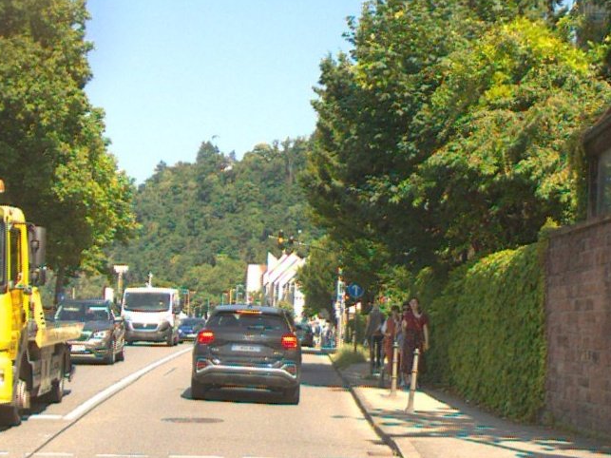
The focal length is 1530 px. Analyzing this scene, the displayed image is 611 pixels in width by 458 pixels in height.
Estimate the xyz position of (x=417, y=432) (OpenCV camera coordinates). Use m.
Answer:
(1.31, 2.27, 17.87)

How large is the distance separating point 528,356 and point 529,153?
5332mm

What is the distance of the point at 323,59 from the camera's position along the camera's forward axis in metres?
37.3

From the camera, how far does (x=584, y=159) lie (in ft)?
66.9

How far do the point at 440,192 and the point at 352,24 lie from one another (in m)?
4.35

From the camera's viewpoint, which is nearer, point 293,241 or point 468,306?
point 468,306

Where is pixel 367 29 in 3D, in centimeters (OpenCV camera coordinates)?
(127, -391, 3184)

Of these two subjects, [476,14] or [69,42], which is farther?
[69,42]

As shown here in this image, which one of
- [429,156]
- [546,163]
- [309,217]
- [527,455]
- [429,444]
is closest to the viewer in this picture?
[527,455]

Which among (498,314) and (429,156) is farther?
(429,156)

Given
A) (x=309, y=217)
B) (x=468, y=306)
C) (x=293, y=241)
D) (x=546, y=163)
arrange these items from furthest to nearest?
1. (x=293, y=241)
2. (x=309, y=217)
3. (x=468, y=306)
4. (x=546, y=163)

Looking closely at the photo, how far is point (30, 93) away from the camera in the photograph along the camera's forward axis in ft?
201

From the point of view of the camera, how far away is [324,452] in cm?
1632

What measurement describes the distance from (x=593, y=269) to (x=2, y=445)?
7.08 m

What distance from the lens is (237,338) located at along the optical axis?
949 inches

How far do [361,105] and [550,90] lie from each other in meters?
7.07

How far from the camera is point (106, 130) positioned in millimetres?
69486

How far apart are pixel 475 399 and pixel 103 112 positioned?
45483 millimetres

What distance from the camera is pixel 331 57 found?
3693 cm

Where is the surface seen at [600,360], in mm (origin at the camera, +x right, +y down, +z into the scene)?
(3390, 1445, 17680)

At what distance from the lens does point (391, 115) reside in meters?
29.2

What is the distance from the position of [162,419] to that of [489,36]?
1102cm

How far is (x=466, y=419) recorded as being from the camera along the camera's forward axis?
20846mm
